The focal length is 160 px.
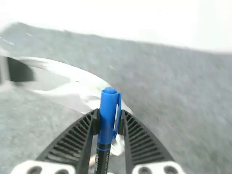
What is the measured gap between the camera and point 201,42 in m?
0.514

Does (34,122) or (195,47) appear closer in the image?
(34,122)

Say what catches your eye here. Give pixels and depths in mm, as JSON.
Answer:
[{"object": "blue-capped marker pen", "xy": [109, 101], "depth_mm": 125}]

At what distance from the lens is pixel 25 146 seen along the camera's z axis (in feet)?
1.204

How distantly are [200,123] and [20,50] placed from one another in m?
0.655

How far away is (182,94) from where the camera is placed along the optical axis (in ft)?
1.305

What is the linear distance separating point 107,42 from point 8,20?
512 millimetres

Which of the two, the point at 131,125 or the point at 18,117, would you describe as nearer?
the point at 131,125

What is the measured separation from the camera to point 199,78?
0.420 m

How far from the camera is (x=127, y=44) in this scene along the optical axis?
1.798 feet

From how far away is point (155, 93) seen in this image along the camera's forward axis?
41.1cm

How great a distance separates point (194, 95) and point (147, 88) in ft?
0.371

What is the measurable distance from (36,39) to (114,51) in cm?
34.1

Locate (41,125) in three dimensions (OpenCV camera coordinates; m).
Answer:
(-0.186, 0.091, 0.391)

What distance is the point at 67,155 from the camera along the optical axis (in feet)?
0.276

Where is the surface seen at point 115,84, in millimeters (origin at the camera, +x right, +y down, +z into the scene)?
(-11, -8, 453)

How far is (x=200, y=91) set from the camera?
39.5 centimetres
